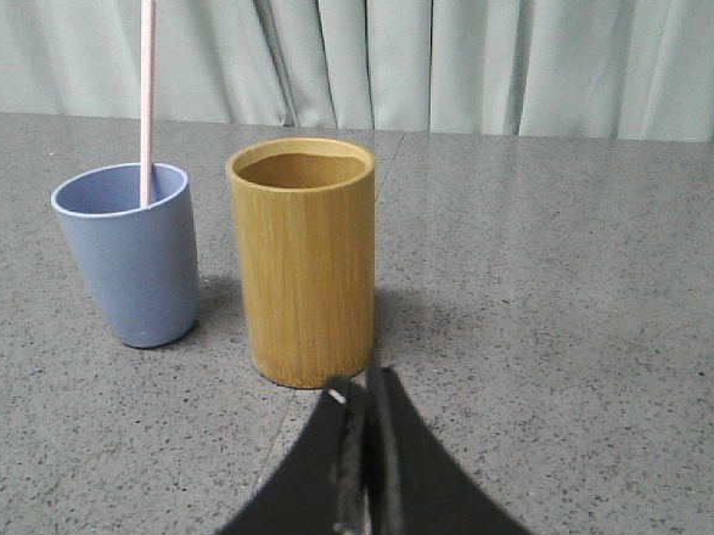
Compute the depth of the surface at <308, 111> in camera coordinates. Report lengths in inches. No need to be exact. Number only.
=> 30
Now determine: the surface at <224, 230> or the surface at <343, 107>, which is farther from the camera?
=> surface at <343, 107>
Camera distance of the surface at <684, 93>? Report lengths in inches. No need to be exact. Number only.
=> 26
What's the distance between the surface at <684, 93> and the surface at <343, 107>? Report lengths in inches. No need to be exact. Number only.
=> 15
What distance is the surface at <111, 393> from the camera at? Report lengths in inches. No need to be exact. Number only.
=> 14
What is the Euclidean distance between the surface at <111, 393> and the surface at <610, 202>? Report lengths in inches. No need to be exact. Number only.
=> 18
What's the distance to the surface at <136, 236> from the camera position? Report lengths in inches. No need to be exact. Number only.
=> 13
